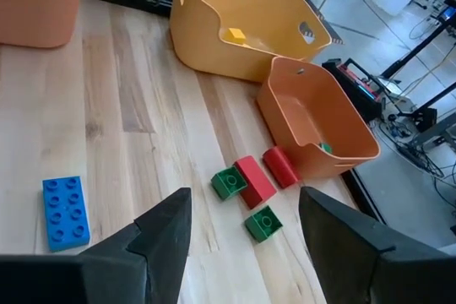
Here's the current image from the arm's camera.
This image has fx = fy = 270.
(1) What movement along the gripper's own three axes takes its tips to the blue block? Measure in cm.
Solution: Left 14.3 cm / down 9.0 cm / forward 10.2 cm
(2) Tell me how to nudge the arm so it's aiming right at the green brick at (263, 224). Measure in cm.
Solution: Right 4.1 cm / down 13.6 cm
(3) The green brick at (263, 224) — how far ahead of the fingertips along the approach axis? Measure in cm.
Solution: 17.7 cm
